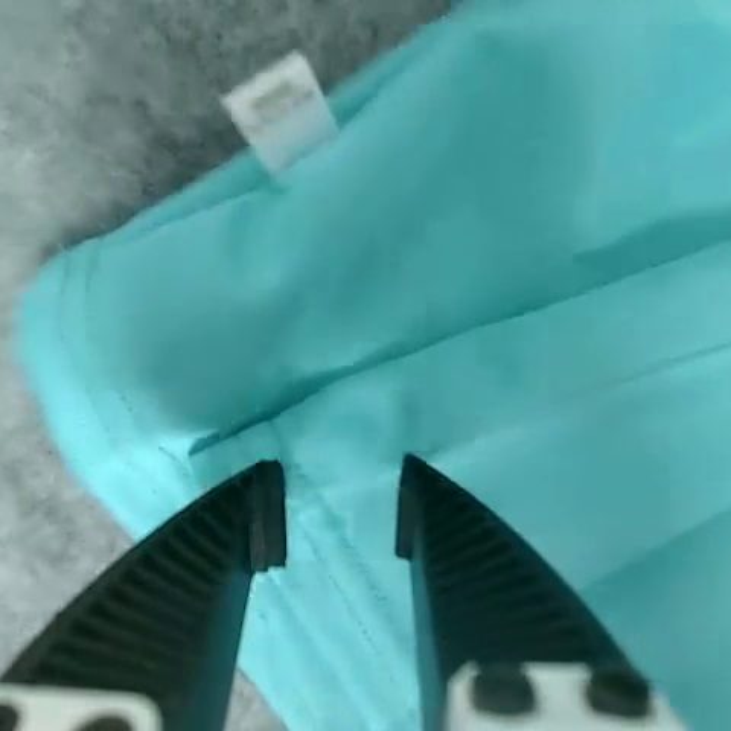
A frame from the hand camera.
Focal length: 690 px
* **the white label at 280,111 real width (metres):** 0.016
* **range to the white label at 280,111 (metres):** 0.125
